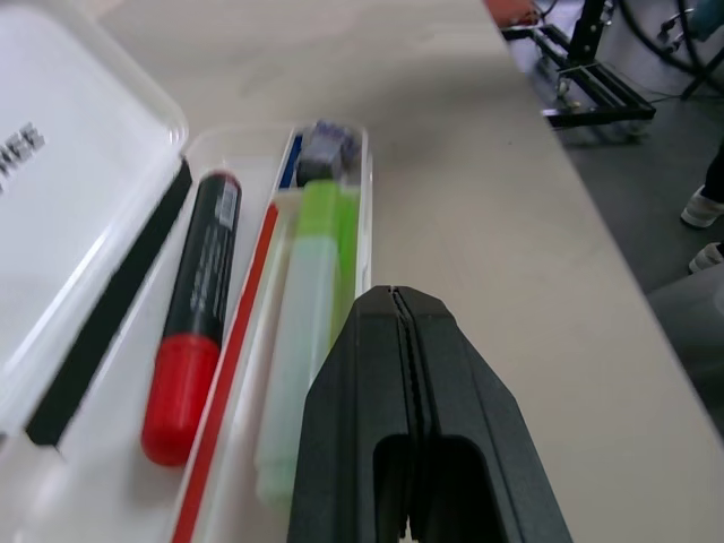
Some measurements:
(1) Estimate the camera's range to the point at (240, 157). A rough figure will do.
Solution: 24 cm
(2) Given the point at (188, 330) and the point at (431, 384), return the one closer to the camera.
Solution: the point at (431, 384)
(3) Could you estimate how far the point at (546, 292) is from the camera? A rough figure will do.
Solution: 17 cm
(4) Depth-wise, which is further back, the point at (341, 50) or the point at (291, 160)?
Solution: the point at (341, 50)
(5) Roughly how far is the point at (341, 50) from the point at (188, 330) in the actual scene? A rough figure will do.
Solution: 30 cm
(6) depth from camera for the point at (235, 83)
A rough figure will do.
Solution: 33 cm
(7) How far apart are the point at (546, 292) and the point at (235, 83) in real space, point to point? A rough figure will do.
Solution: 27 cm
